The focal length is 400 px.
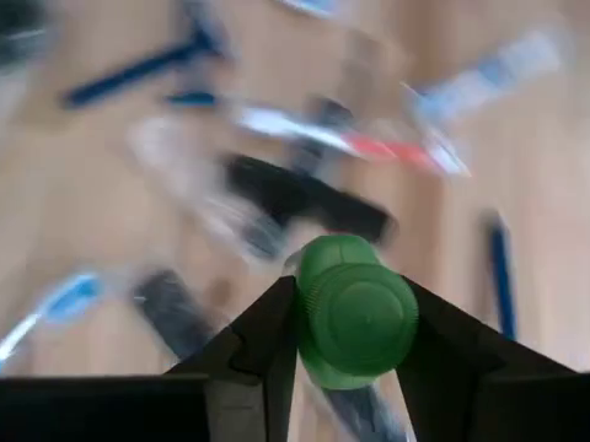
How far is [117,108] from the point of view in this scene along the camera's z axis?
271 mm

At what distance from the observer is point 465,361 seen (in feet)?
0.201

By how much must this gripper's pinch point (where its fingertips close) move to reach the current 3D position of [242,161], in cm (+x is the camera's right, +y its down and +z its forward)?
(-4.9, -5.9, 16.2)

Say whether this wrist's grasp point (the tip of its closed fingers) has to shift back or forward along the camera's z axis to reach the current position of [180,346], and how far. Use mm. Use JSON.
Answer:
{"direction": "forward", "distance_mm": 137}

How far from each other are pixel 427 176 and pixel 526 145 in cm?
9.6

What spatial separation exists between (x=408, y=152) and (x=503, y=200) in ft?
0.287

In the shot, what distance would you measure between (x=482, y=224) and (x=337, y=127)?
134mm

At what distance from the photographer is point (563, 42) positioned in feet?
1.130

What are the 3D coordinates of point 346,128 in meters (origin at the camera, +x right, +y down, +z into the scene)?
(0.038, -0.069, 0.292)

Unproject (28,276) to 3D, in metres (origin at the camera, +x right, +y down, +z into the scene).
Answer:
(-0.162, 0.034, 0.245)

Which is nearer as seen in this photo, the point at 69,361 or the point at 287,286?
the point at 287,286

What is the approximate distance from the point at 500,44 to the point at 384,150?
6.09 inches

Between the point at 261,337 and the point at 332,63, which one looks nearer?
the point at 261,337

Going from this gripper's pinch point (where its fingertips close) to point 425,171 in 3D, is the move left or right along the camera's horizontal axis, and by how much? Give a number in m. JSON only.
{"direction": "right", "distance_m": 0.086}

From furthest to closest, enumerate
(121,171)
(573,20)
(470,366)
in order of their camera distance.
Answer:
1. (573,20)
2. (121,171)
3. (470,366)

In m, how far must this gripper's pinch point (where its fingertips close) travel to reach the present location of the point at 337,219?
0.173

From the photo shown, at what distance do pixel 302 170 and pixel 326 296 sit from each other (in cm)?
20.9

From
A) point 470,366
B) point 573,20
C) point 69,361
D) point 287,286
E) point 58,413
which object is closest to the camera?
point 58,413

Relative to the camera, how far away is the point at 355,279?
0.256ft

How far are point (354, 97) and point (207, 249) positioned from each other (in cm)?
15.8

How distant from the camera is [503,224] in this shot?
30.3 cm

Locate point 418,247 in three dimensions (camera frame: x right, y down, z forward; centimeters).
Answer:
(9.1, 1.9, 28.9)

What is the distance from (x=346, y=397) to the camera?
10.17 inches

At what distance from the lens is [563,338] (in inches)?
11.57

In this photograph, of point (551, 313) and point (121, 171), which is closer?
point (121, 171)

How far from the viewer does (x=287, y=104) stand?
0.291 metres

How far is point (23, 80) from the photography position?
26.4cm
